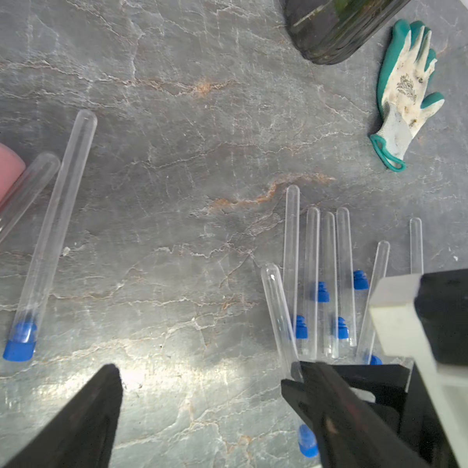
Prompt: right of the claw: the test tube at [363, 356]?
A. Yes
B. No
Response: A.

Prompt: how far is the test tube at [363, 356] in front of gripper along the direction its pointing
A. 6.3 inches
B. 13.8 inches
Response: A.

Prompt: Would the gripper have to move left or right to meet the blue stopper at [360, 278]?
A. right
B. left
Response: A.

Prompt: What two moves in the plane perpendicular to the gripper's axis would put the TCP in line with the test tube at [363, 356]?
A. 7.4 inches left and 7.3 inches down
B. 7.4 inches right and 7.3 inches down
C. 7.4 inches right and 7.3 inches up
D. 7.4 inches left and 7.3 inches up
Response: B.

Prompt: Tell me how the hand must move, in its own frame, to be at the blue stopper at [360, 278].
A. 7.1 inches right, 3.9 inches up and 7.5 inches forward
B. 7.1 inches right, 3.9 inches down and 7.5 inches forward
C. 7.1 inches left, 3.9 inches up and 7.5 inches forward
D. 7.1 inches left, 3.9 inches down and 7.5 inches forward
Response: B.

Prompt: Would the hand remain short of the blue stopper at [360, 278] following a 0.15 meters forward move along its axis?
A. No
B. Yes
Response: B.

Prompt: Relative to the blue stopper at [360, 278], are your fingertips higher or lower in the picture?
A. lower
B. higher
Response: A.

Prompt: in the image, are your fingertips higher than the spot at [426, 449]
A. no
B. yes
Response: B.

